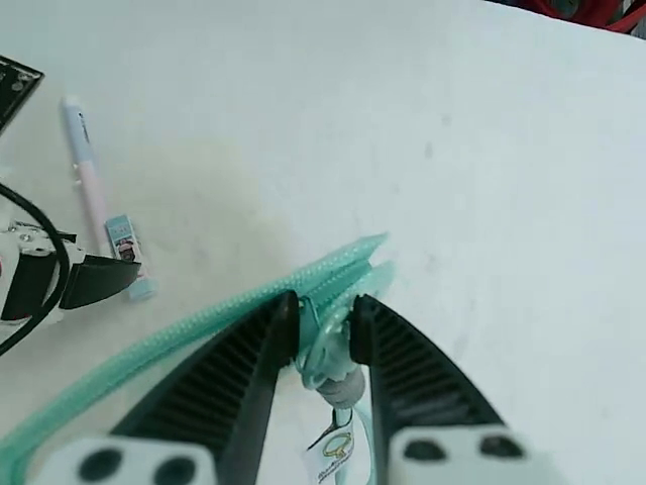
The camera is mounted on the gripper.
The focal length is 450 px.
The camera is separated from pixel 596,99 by 14.1 inches.
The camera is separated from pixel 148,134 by 13.4 inches.
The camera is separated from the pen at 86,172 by 13.0 inches.
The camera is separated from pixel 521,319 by 12.9 inches.
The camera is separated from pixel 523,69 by 14.2 inches.
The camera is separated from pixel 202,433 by 3.3 inches.
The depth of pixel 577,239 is 13.4 inches.
